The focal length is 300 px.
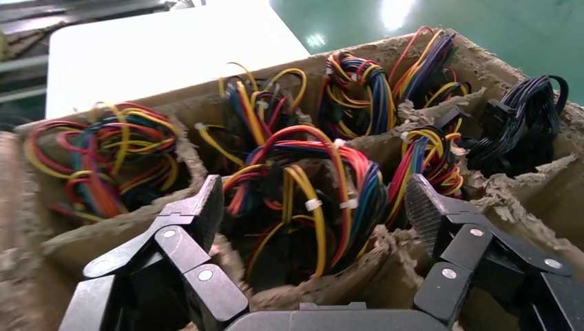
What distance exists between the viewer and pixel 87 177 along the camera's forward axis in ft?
0.583

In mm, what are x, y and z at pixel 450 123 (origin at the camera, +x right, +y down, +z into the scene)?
(108, -31, 206)

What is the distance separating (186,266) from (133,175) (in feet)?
0.643

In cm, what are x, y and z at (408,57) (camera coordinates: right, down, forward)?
(11.3, -11.1, 29.8)

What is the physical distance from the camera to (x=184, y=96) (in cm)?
23.5

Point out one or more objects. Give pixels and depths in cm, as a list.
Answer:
- power supply [310,206]: 15.3 cm

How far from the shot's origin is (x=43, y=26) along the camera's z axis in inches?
53.02

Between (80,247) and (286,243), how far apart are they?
0.408 feet

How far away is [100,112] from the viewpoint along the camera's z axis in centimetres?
20.8

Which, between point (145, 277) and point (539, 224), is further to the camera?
point (539, 224)

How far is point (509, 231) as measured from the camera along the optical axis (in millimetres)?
205

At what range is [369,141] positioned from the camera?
0.235m

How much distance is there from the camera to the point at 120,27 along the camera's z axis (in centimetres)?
79.3

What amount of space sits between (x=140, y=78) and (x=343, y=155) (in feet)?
2.136

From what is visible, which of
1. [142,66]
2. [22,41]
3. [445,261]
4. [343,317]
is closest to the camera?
[343,317]

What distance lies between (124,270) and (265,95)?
0.178 m

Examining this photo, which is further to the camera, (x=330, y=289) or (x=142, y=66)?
(x=142, y=66)

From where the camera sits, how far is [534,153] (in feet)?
0.816
